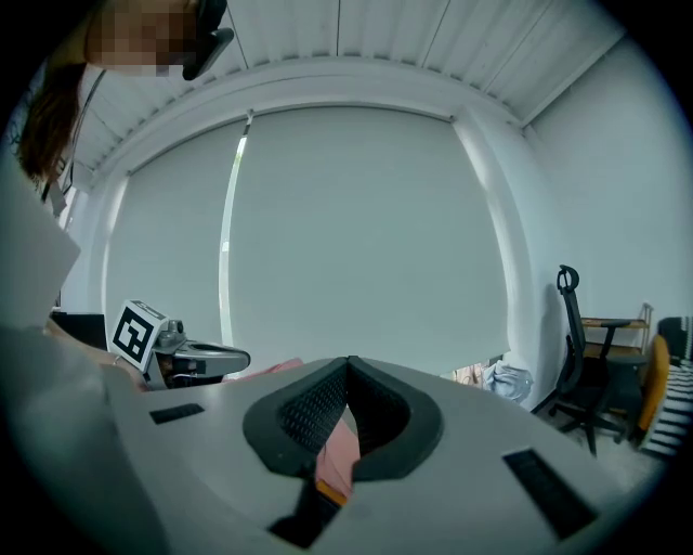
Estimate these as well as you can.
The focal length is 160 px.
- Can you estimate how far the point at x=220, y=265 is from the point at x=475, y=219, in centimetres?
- 165.1 cm.
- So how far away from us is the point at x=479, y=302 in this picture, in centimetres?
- 86.0 cm.
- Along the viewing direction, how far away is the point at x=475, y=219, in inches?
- 36.6 in.
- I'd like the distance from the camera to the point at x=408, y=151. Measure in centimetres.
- 95.4 cm.
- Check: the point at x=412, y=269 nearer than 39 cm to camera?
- Nope.
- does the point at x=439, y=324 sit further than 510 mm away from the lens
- Yep.
